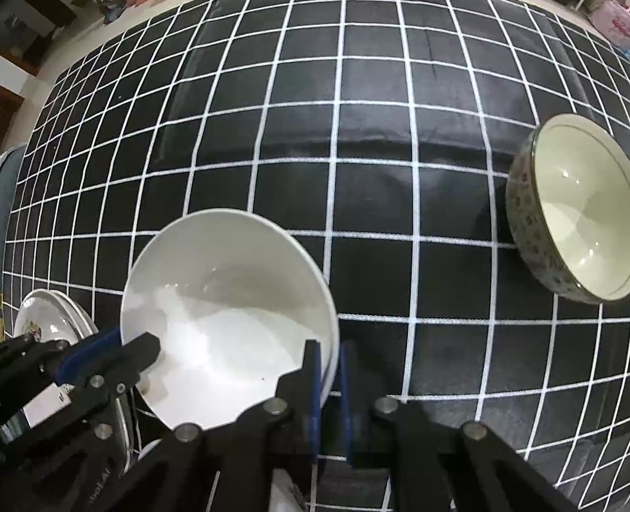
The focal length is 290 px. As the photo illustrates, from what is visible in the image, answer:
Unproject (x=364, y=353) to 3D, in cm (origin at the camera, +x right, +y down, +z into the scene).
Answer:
(2.8, 5.6, 15.8)

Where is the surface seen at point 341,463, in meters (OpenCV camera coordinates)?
(0.015, 0.132, 0.149)

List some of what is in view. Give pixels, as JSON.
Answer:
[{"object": "patterned bowl", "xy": [578, 208]}]

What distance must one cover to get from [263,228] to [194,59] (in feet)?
0.674

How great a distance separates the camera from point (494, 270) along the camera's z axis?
0.149 m

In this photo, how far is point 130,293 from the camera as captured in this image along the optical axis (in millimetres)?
136

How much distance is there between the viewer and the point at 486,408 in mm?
139

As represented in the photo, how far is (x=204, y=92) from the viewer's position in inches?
7.73

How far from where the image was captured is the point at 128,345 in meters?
0.130

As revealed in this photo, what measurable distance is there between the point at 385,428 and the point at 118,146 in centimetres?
28.6

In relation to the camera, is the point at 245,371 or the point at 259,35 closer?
the point at 245,371

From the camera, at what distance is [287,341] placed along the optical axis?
14.7 cm

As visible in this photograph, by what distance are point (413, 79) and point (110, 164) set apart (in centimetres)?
26.1

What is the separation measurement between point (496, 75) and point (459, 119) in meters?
0.066

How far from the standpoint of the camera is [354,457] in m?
0.061

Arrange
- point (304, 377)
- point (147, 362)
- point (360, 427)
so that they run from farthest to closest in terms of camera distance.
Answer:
point (147, 362) > point (304, 377) > point (360, 427)

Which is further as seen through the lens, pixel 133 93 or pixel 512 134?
pixel 133 93

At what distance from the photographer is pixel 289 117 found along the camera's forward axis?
0.596 ft
